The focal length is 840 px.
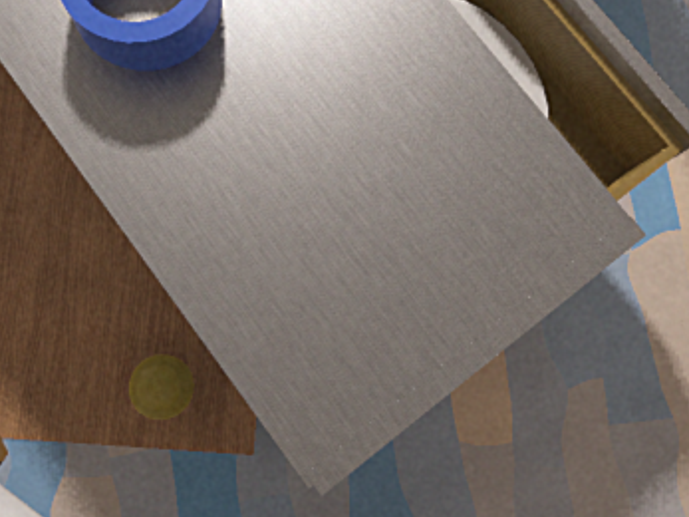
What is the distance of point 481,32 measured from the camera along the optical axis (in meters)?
0.69

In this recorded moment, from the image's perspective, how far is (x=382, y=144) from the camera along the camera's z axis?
56.1 centimetres

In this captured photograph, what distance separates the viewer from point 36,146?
2.609ft

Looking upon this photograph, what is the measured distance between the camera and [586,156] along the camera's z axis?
0.69m

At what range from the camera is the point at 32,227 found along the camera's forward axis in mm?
783
